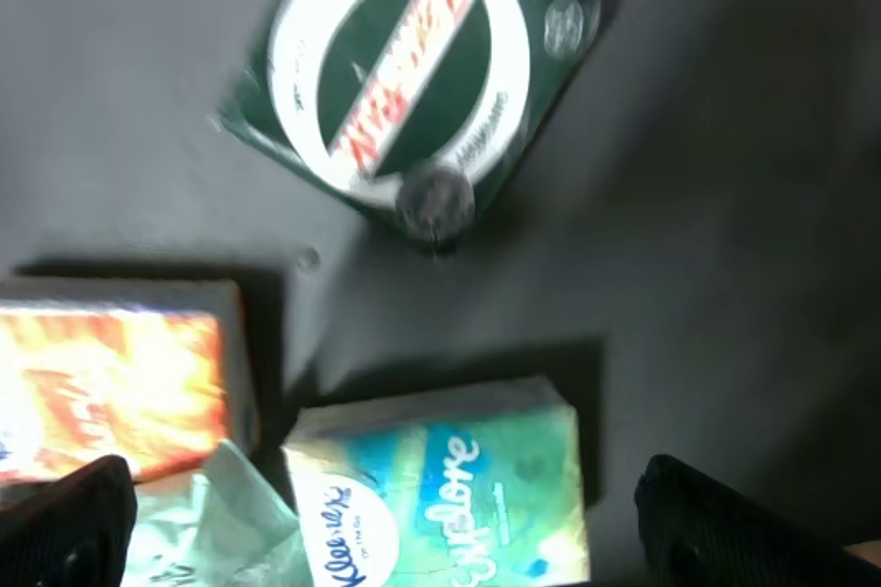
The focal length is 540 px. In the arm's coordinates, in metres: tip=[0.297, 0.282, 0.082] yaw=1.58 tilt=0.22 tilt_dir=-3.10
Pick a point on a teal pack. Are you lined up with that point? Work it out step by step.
Teal pack: at (436, 475)
Spot straight below the gripper: (379, 360)
Offset right in the picture ~ 0.015 m
Offset up in the picture ~ -0.019 m
Picture right, in the arm's axes = (cos(yaw), sin(yaw)) = (cos(1.58), sin(1.58)) = (-0.009, 1.000)
Picture up, in the arm's axes = (-sin(yaw), cos(yaw)) = (-1.000, -0.009)
Move = offset right * picture right + offset up * picture up = 0.015 * (-0.009, 1.000) + (-0.019) * (-1.000, -0.009) = (0.019, 0.015) m
Goal = tip + move = (0.297, 0.282) + (0.019, 0.015) = (0.316, 0.297) m
Length of the move = sqrt(0.019**2 + 0.015**2) = 0.024 m
Lined up (within 0.02 m)? 0.024 >= 0.02, so no
